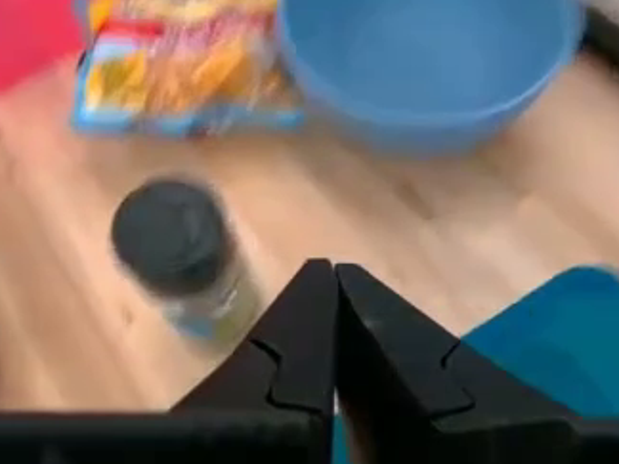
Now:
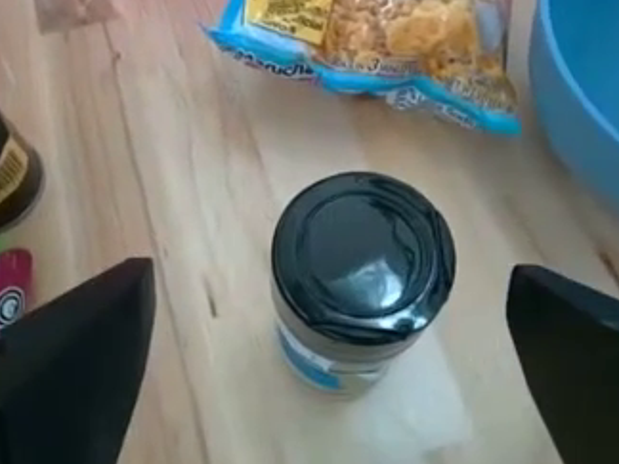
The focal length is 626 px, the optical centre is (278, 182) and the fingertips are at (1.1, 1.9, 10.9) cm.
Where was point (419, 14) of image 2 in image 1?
[210, 61]
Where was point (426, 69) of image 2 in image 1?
[226, 99]
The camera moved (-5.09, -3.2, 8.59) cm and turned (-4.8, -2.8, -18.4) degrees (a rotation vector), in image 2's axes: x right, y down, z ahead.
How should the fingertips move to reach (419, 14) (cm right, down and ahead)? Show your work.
Match in image 1: (210, 61)
Lens distortion: small
Corrected for the turn = (210, 61) rotated by (4.8, 2.8, 18.4) degrees = (290, -4)
Disparity in x = 290 - 419 = -129 px
Pixels from centre = 290 - 278 = 12 px
Depth = (focal length * move right - pixels from centre * move ahead) / disparity = (626 * (-5.09) - 12 * 8.59) / (-129) = (-3186.34 - 103.08) / (-129) = -3289.42 / (-129) = 25.5 cm
Right of the camera = (x - centre x) * depth / focal length = (419 - 278) * 25.5 / 626 = 5.7 cm
Down from the camera = (y - centre y) * depth / focal length = (14 - 182) * 25.5 / 626 = -6.8 cm
Offset = (right, down, depth) - fingertips = (5.7, -6.8, 25.5) - (1.1, 1.9, 10.9) = (4.6, -8.7, 14.6) cm
Would closing now pinch that exact spot? no
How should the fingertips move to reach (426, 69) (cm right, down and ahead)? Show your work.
Match in image 1: (226, 99)
Lens distortion: small
Corrected for the turn = (226, 99) rotated by (4.8, 2.8, 18.4) degrees = (293, 38)
Disparity in x = 293 - 426 = -133 px
Pixels from centre = 293 - 278 = 15 px
Depth = (focal length * move right - pixels from centre * move ahead) / disparity = (626 * (-5.09) - 15 * 8.59) / (-133) = (-3186.34 - 128.85) / (-133) = -3315.19 / (-133) = 24.9 cm
Right of the camera = (x - centre x) * depth / focal length = (426 - 278) * 24.9 / 626 = 5.9 cm
Down from the camera = (y - centre y) * depth / focal length = (69 - 182) * 24.9 / 626 = -4.5 cm
Offset = (right, down, depth) - fingertips = (5.9, -4.5, 24.9) - (1.1, 1.9, 10.9) = (4.8, -6.4, 14.0) cm
Would closing now pinch that exact spot? no
